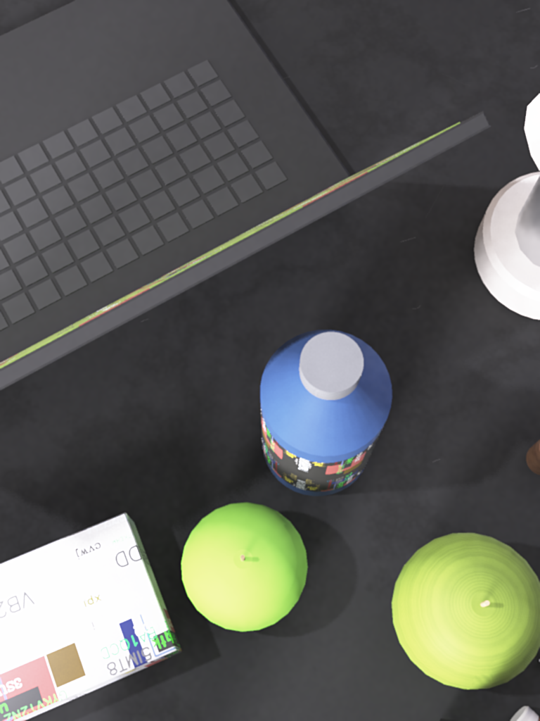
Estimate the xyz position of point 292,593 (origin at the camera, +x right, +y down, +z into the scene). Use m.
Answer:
(0.013, 0.128, 0.520)

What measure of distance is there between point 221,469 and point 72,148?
24.5cm

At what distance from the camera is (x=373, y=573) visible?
57.2 cm

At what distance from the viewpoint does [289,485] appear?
58.0cm

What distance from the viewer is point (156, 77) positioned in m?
0.669

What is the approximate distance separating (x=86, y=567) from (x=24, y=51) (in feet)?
1.225

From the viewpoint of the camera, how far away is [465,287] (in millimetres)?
631

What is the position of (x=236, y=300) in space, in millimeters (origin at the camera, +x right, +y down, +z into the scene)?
(-22, -40, 628)

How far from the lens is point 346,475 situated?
542 millimetres

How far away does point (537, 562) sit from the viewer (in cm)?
57.4

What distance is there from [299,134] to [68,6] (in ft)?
0.650

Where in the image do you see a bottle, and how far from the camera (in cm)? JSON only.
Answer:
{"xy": [323, 410], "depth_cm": 46.3}

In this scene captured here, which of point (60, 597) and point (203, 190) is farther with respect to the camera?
point (203, 190)

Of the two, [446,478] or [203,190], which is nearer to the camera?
[446,478]

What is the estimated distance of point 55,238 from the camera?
62.9cm

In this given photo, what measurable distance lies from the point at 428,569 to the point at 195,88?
36.9 centimetres

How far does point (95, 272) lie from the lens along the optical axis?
62.1 centimetres

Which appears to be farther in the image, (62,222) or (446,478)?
(62,222)
